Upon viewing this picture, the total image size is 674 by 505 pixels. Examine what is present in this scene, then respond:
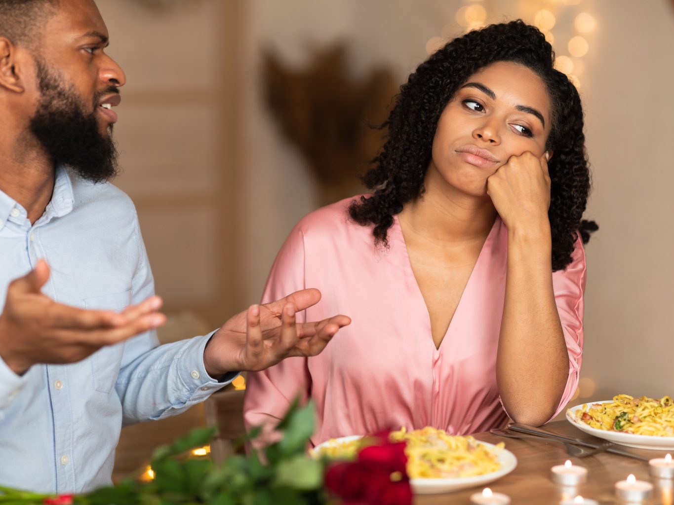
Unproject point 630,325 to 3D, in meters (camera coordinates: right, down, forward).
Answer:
(1.36, 0.34, 3.66)

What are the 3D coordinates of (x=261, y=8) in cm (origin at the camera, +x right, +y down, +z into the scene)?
(-50, -162, 527)

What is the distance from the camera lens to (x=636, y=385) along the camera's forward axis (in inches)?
143

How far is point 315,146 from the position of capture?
5.39m

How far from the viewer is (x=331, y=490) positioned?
74 centimetres

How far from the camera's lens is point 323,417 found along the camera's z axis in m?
1.85

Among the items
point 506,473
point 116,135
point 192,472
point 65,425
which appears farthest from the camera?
point 116,135

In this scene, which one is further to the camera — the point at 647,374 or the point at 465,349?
the point at 647,374

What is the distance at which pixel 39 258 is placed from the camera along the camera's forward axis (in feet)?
4.98

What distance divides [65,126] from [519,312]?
98 centimetres

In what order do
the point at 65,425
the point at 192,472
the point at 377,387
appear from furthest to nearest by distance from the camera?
the point at 377,387 → the point at 65,425 → the point at 192,472

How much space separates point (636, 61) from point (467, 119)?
210cm

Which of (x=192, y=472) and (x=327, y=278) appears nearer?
(x=192, y=472)

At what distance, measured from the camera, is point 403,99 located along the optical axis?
7.09 ft

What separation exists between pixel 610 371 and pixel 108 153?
9.51 ft

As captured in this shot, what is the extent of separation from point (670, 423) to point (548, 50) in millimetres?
1060

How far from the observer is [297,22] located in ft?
17.9

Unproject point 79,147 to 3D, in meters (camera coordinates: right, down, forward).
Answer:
(-0.49, -0.20, 1.53)

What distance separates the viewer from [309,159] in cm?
552

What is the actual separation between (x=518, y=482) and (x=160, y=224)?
4.17m

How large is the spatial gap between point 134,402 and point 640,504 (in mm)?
1049

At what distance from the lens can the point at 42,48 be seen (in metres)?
1.46

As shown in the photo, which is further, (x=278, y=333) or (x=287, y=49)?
(x=287, y=49)
